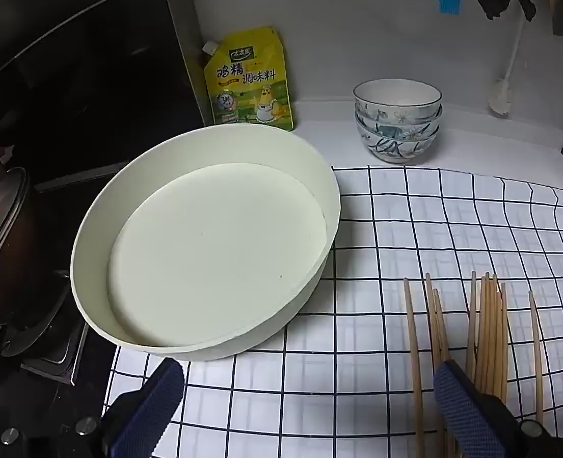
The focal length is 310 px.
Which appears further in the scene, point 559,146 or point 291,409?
point 559,146

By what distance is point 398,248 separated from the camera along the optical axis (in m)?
0.33

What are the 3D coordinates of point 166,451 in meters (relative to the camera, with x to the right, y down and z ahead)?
(-0.113, 0.198, 0.221)

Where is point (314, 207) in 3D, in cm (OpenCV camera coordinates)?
(3.6, -2.5, 35.0)

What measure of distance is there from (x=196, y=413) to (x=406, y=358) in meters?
0.20

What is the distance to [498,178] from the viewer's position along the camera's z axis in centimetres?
34.6

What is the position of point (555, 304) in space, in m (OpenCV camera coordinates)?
(0.319, 0.076, 0.253)

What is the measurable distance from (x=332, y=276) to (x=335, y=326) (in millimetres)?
56

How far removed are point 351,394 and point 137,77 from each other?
0.48 meters

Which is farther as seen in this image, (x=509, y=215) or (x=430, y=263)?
(x=509, y=215)

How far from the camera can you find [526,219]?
331mm

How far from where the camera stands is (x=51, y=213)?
0.34 meters

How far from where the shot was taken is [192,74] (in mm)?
397

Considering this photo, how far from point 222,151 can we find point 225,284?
7.53 inches

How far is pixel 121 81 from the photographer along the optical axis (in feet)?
1.27

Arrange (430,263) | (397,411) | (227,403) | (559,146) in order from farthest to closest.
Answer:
1. (559,146)
2. (430,263)
3. (227,403)
4. (397,411)

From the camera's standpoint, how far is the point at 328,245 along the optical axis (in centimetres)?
24.6

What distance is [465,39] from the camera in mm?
352

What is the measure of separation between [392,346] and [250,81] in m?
0.42

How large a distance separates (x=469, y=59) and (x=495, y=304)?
376 millimetres

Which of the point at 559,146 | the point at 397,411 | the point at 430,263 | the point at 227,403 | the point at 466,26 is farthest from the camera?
the point at 559,146

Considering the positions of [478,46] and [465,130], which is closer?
[478,46]

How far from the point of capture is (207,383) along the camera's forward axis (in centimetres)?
26.3
